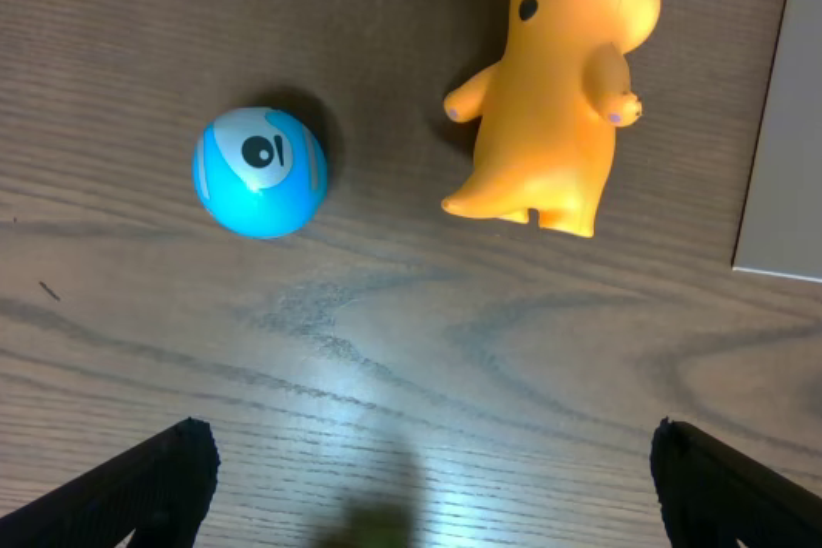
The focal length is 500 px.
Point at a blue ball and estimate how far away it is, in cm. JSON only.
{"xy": [259, 161], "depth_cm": 20.4}
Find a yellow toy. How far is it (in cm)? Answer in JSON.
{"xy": [554, 99], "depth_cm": 20.5}
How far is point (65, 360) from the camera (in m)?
0.265
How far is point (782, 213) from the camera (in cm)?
27.6
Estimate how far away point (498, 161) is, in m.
0.214
